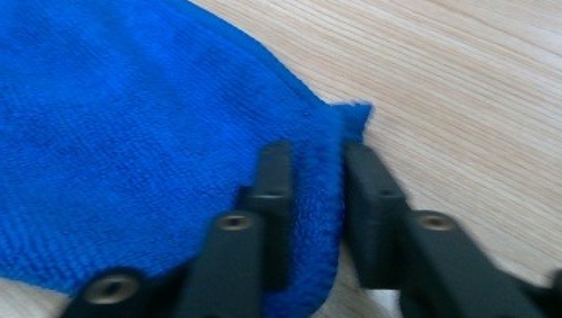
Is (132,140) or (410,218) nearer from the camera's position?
(410,218)

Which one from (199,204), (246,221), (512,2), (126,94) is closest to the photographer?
(246,221)

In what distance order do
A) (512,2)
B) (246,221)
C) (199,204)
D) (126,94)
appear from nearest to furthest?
(246,221) → (199,204) → (126,94) → (512,2)

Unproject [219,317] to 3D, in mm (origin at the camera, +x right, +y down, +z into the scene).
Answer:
(-8, 22, 47)

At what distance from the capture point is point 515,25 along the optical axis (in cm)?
14.2

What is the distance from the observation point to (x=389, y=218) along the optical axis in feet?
0.232

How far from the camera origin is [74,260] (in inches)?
3.37

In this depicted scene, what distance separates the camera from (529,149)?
0.385ft

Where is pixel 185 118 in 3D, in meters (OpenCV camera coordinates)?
(-0.031, -0.013, 0.111)

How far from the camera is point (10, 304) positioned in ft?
0.342

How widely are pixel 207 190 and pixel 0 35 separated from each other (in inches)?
4.76

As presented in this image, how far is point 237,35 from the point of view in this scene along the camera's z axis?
0.132 m

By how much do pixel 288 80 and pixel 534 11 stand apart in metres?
0.119

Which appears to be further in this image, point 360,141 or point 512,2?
point 512,2

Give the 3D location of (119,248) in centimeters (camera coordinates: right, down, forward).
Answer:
(-4.2, 2.3, 8.9)

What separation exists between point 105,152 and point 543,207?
139 mm

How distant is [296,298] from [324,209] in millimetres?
22

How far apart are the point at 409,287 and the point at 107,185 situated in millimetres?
83

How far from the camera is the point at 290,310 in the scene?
7.8cm

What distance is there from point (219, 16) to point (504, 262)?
144 millimetres

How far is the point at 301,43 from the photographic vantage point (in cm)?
14.4

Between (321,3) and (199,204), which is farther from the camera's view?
(321,3)

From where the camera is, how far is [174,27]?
13.9 cm
